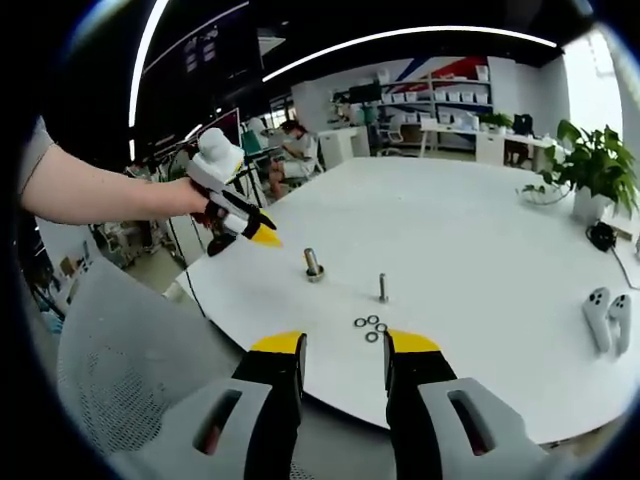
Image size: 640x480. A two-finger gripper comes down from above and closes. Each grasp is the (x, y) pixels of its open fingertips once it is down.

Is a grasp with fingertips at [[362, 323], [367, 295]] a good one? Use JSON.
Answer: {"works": false, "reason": "misses"}

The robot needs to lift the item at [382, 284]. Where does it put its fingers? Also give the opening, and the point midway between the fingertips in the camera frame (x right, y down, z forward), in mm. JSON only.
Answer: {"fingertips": [[372, 282], [394, 295]], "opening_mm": 47, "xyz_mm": [74, 78, 325]}

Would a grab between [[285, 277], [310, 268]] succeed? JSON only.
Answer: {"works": false, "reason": "finger_hits_object"}

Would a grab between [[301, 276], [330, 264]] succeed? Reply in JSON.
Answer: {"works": false, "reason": "misses"}

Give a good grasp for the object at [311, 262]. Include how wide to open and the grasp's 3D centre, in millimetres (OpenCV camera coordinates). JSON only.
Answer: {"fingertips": [[298, 269], [326, 258]], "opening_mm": 57, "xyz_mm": [-46, 45, 398]}

